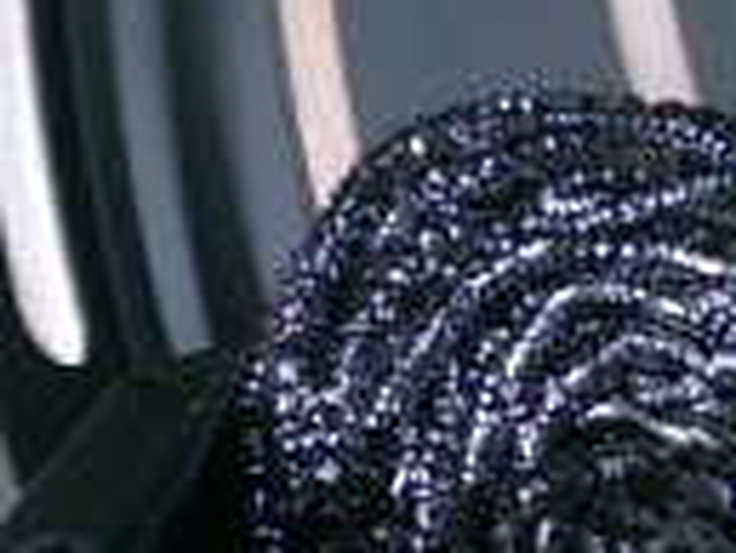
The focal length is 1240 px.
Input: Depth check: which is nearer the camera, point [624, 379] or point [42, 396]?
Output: point [624, 379]
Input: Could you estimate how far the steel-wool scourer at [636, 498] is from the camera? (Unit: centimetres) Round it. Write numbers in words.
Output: six centimetres
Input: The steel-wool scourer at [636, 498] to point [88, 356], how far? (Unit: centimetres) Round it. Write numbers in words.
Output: ten centimetres
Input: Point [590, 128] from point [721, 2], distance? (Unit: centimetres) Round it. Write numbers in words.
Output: eight centimetres
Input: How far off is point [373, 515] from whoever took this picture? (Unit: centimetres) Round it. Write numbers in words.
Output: seven centimetres
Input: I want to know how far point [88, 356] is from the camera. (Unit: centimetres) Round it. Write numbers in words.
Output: sixteen centimetres
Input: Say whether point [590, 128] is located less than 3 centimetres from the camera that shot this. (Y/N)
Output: N
